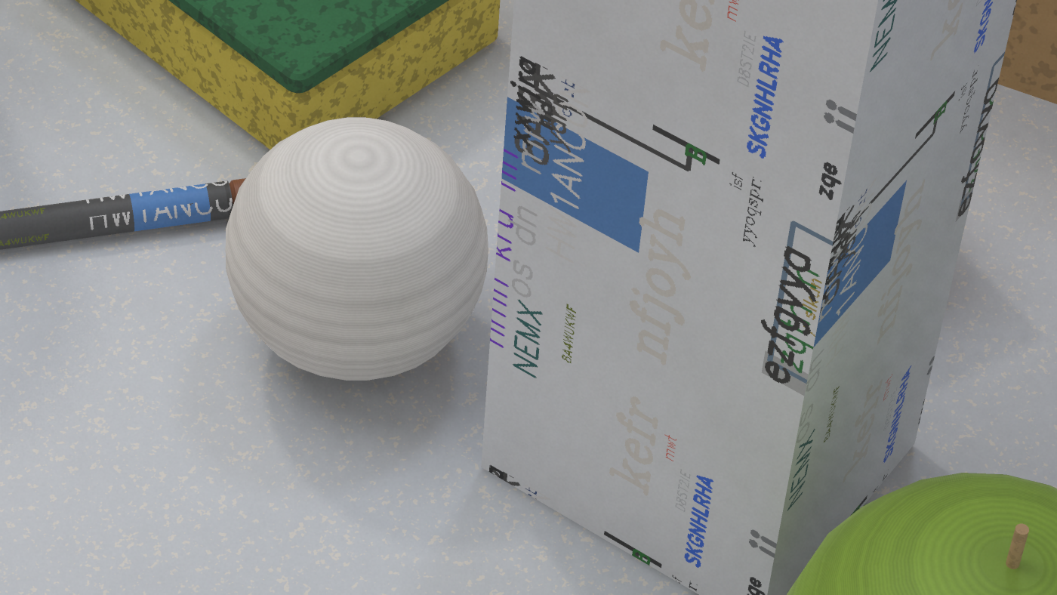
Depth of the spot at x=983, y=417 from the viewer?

690 mm

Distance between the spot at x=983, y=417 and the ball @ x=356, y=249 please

147 mm

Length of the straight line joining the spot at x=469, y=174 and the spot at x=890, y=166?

182 mm

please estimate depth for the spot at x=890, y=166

568 mm

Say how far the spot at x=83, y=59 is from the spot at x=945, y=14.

268 mm

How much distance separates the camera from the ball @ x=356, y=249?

647 mm

